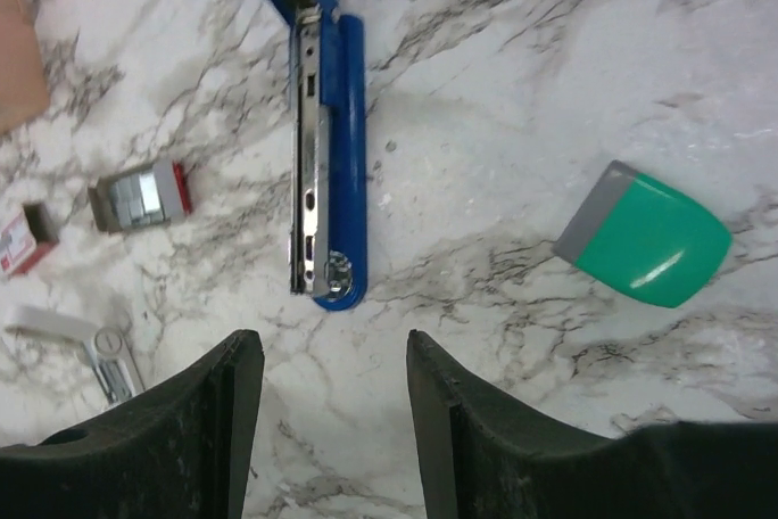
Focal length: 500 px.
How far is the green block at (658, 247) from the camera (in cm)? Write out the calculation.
Actual size ~ 5.2 cm
Endpoints: (584, 202), (710, 279)
Apparent size = sqrt((710 - 584)**2 + (279 - 202)**2) = 148 px
Distance from the camera = focal length * actual size / apparent size = 500 * 5.2 / 148 = 17.6 cm
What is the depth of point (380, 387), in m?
0.275
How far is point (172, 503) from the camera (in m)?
0.075
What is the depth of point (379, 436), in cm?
28.1
